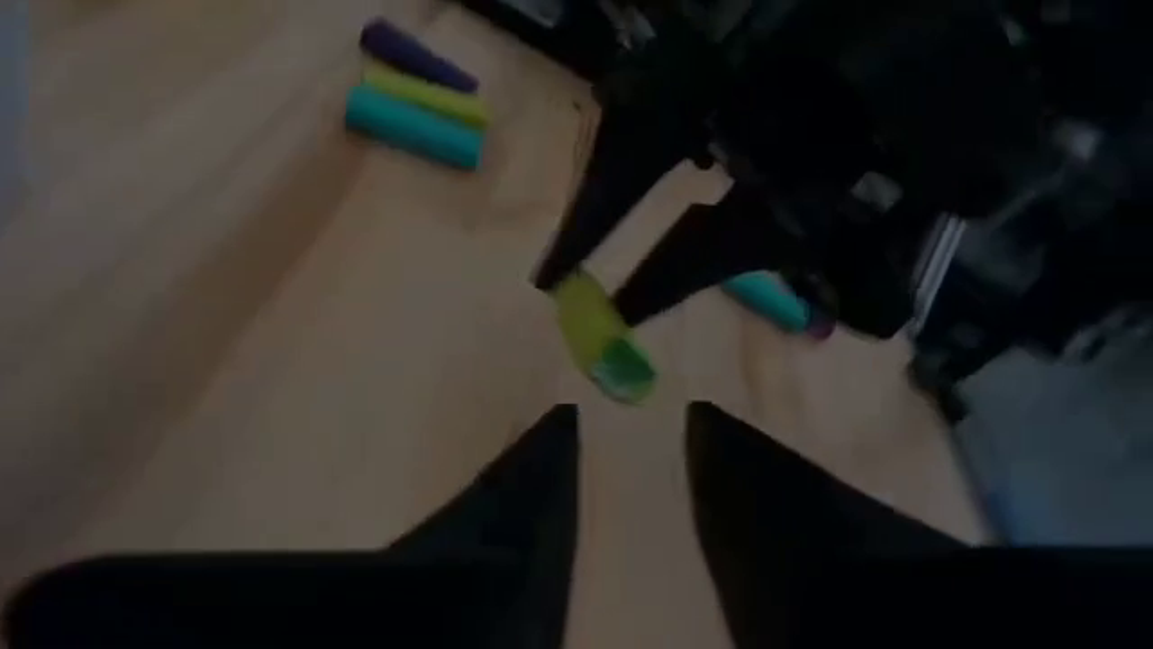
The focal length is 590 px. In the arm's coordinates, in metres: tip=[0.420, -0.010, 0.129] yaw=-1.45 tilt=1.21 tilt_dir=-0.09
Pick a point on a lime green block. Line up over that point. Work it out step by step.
Lime green block: at (609, 359)
Where the gripper would land: (420, 642)
Error right in the image ≈ 0.017 m
Error up in the image ≈ 0.055 m
Image right, in the arm's axes = (cos(yaw), sin(yaw)) = (cos(-1.45), sin(-1.45)) = (0.121, -0.993)
Image up, in the arm's axes = (-sin(yaw), cos(yaw)) = (0.993, 0.121)
Move = error right × image right + error up × image up = 0.017 × (0.121, -0.993) + 0.055 × (0.993, 0.121) = (0.057, -0.010) m
New position = tip + move = (0.420, -0.010) + (0.057, -0.010) = (0.477, -0.020) m
Length of the move = √(0.057² + (-0.010)²) = 0.058 m
Lined up to begin with (within 0.02 m)? 0.058 ≥ 0.02, so no
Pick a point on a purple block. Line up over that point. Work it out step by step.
Purple block: at (386, 42)
Where the gripper would land: (420, 642)
Error right in the image ≈ -0.103 m
Error up in the image ≈ 0.329 m
Image right, in the arm's axes = (cos(yaw), sin(yaw)) = (cos(-1.45), sin(-1.45)) = (0.121, -0.993)
Image up, in the arm's axes = (-sin(yaw), cos(yaw)) = (0.993, 0.121)
Move = error right × image right + error up × image up = -0.103 × (0.121, -0.993) + 0.329 × (0.993, 0.121) = (0.314, 0.142) m
New position = tip + move = (0.420, -0.010) + (0.314, 0.142) = (0.734, 0.132) m
Length of the move = √(0.314² + 0.142²) = 0.345 m
Lined up to begin with (within 0.02 m)? 0.345 ≥ 0.02, so no
